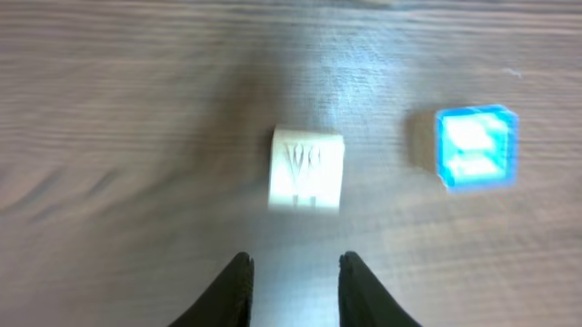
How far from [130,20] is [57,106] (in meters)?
0.057

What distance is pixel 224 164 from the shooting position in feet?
0.500

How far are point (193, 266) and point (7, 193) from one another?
0.104 meters

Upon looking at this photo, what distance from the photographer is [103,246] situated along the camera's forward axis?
0.161 meters

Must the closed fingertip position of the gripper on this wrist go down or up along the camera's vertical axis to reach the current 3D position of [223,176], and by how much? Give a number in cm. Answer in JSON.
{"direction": "up", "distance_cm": 2.7}

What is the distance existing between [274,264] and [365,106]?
0.098m

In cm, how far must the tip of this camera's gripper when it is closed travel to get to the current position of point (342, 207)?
7.0

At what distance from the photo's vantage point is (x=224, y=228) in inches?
6.28

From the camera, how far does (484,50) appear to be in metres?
0.144

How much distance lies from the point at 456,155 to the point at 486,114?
0.020 m

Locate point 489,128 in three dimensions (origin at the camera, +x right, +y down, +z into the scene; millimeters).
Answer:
(81, -15, 120)

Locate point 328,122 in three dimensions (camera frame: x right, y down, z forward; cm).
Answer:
(1.8, -2.1, 14.9)

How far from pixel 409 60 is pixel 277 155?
0.082 metres

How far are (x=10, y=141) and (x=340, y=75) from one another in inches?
6.68

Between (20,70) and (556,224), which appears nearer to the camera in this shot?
(20,70)

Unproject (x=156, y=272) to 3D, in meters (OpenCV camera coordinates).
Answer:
(-0.076, 0.060, 0.164)

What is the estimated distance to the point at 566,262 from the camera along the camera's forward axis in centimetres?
16.7

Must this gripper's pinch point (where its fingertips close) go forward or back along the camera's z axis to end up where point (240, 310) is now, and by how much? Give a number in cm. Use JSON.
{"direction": "back", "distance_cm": 1.8}

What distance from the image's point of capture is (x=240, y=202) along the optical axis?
0.514 feet

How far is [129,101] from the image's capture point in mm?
146

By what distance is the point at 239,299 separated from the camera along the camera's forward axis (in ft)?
0.247

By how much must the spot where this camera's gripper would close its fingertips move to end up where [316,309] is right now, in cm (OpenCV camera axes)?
(1.5, 5.0, 7.5)

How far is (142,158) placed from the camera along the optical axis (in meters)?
0.151

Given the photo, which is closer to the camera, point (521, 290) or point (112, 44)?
point (112, 44)

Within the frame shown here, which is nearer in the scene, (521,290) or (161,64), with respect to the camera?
(161,64)
